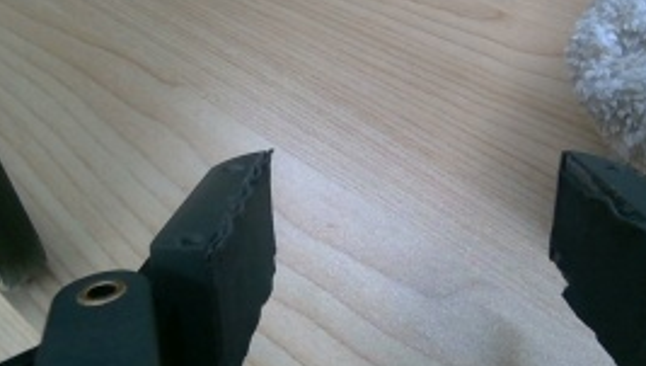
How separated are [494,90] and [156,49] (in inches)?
5.28

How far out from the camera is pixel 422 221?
0.519 ft

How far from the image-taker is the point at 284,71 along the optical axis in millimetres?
198

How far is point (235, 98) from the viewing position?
0.644ft

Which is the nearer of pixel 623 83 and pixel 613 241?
pixel 613 241

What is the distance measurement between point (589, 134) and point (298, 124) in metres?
0.097

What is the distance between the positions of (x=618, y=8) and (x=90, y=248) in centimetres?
16.9

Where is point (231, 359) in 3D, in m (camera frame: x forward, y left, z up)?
(0.076, 0.013, -0.025)

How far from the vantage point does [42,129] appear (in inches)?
8.06

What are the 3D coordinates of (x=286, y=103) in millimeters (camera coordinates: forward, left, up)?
(191, 13, 29)

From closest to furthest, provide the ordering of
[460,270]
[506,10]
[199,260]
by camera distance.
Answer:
[199,260] < [460,270] < [506,10]

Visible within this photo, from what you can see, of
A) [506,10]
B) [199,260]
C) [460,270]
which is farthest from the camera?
[506,10]

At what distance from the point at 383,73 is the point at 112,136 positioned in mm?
101

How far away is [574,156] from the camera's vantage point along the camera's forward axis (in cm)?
9.1

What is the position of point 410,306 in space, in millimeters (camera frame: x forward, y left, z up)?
(146, -25, -34)

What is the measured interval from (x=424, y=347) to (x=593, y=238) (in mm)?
70

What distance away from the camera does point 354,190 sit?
168 mm

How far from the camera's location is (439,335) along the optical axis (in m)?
0.141

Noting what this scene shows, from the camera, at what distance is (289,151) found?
0.180m

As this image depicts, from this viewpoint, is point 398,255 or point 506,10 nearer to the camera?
point 398,255

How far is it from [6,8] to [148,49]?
0.083 meters

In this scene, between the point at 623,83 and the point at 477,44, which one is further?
the point at 477,44

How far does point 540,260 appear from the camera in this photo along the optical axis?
0.477ft
